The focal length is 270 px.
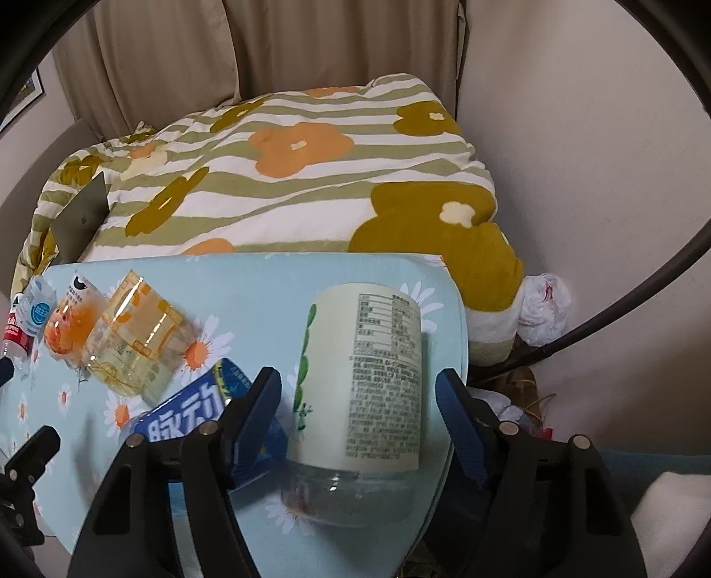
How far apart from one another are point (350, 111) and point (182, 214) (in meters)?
0.608

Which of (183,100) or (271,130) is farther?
(183,100)

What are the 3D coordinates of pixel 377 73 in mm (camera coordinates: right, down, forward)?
(99, -1086, 948)

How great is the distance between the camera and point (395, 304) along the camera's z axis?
0.409ft

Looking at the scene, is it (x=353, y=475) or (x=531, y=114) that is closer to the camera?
(x=353, y=475)

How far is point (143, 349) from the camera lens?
0.471 feet

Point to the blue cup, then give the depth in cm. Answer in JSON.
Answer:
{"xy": [187, 416], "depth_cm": 9.7}

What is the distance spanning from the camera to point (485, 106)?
68.2 cm

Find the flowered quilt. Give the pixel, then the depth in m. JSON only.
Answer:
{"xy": [289, 178], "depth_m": 0.567}

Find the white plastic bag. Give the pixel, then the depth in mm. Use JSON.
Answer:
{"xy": [545, 309], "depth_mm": 454}

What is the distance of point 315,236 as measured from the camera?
0.354 meters

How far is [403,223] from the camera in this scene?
0.319 metres

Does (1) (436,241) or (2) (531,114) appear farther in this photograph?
(2) (531,114)

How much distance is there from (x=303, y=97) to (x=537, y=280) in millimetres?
994

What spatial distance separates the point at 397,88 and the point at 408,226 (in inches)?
32.76

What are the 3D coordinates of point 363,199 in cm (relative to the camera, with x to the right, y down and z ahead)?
(1.1, -14.6, 36.5)

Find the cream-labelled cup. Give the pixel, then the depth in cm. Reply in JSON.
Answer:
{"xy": [362, 391], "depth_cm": 10.2}

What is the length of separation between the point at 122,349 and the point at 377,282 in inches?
7.51

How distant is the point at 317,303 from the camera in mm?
133

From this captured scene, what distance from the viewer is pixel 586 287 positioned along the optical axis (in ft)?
1.233

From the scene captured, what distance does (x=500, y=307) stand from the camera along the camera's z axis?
0.294 metres
